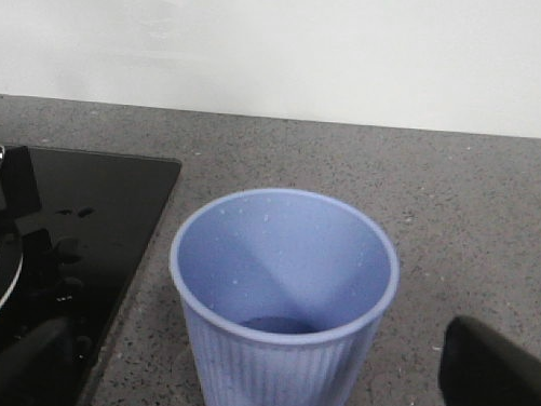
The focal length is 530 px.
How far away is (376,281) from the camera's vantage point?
204 mm

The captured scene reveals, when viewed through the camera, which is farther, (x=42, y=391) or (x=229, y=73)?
(x=229, y=73)

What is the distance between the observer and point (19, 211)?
337mm

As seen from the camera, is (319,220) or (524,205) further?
(524,205)

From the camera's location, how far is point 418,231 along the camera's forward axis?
0.391 m

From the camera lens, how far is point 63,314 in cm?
29.9

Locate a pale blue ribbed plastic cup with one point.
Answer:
(284,332)

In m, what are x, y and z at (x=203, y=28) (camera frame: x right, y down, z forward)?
(-0.058, -0.151, 0.463)

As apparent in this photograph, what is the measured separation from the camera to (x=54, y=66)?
0.488m

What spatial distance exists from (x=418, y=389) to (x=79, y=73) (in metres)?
0.394

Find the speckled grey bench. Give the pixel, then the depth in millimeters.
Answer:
(477, 214), 414 millimeters

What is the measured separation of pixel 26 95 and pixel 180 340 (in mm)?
329

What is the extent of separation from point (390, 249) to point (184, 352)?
143mm

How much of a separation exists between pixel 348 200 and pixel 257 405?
0.241 meters

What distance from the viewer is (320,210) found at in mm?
222

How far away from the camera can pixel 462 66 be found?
0.473m

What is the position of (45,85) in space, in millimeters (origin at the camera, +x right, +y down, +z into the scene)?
(-210, -110, 499)

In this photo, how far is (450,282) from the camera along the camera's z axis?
351 mm

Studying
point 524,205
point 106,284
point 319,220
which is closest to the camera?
point 319,220
